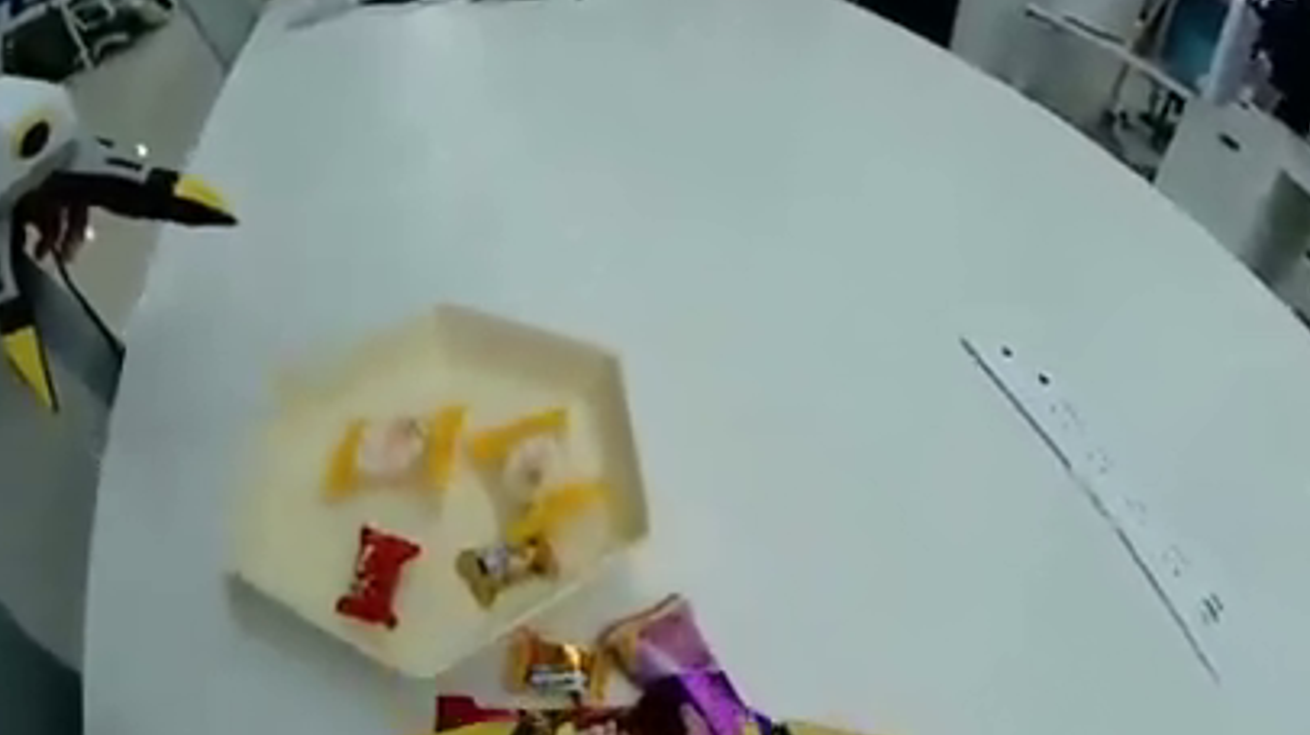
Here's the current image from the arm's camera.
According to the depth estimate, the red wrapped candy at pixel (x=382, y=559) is 28.1 cm from the camera.
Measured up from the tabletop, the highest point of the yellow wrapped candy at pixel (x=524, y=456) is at 3.0 cm.
